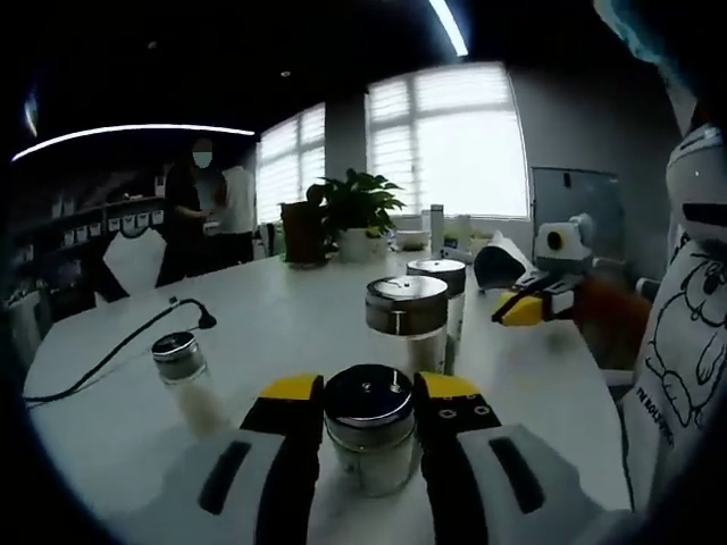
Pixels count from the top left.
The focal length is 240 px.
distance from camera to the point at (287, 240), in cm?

97.4 cm or so.

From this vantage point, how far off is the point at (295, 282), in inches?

26.3 in.

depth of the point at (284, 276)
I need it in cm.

Roughly 74.9 cm.

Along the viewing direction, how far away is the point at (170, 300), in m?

About 0.296 m from the camera.

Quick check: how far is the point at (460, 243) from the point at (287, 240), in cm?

They're about 79.7 cm apart.

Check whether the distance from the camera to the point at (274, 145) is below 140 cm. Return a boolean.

False

